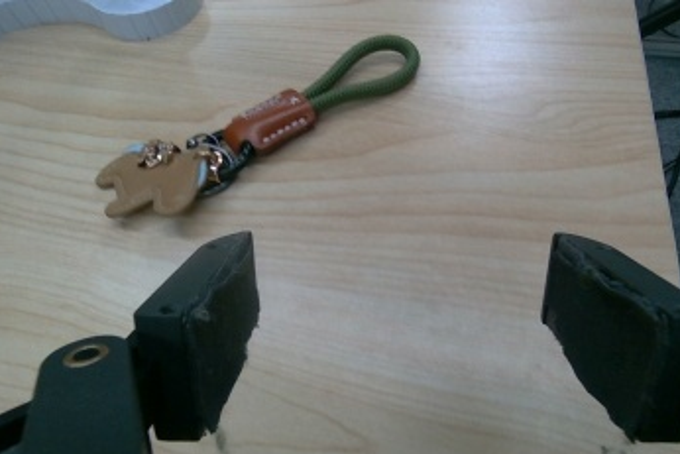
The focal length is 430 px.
Input: When adding a border on one side to centre the tan dog-shaped charm, which side is left without a border, right or left?
Output: Right.
Input: Held up as a printed transparency and seen from its printed side, which side of the brown leather tag at 280,120 would the tan dog-shaped charm be on, left or right?
Output: Left.
